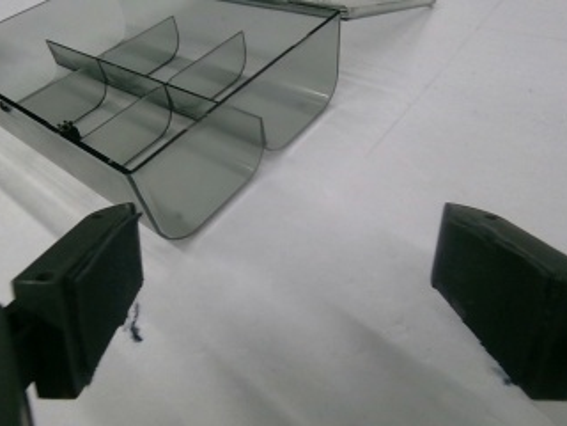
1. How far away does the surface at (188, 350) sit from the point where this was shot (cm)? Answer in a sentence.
I'd say 12.2 cm.
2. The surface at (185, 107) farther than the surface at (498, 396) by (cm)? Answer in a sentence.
That's about 7.3 cm.
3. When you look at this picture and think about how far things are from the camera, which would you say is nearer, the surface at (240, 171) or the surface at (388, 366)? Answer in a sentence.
The surface at (388, 366) is the nearer one.
